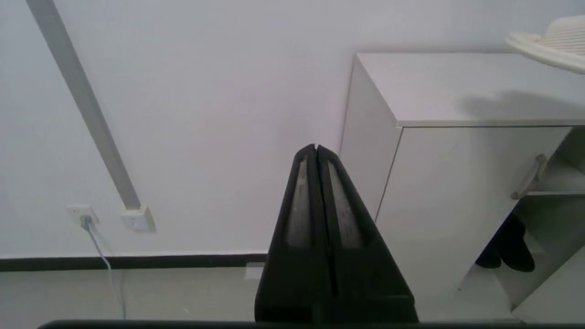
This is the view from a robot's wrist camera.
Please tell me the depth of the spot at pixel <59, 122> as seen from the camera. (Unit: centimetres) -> 66.1 centimetres
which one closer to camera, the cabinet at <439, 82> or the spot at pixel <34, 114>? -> the cabinet at <439, 82>
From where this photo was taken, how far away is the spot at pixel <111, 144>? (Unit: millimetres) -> 700 millimetres
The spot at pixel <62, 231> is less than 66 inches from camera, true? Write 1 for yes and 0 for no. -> 1
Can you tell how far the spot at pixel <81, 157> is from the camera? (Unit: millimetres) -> 724 millimetres
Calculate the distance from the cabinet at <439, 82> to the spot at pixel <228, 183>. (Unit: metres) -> 0.551 metres
